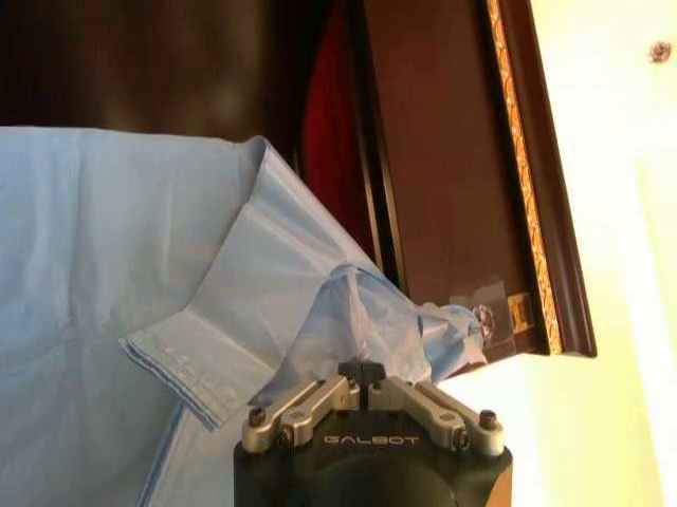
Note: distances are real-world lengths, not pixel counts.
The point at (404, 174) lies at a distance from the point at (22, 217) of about 27.7cm.
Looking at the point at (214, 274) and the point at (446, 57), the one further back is the point at (446, 57).
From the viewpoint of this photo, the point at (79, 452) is 20.8cm away.
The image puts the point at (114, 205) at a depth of 24.0cm.
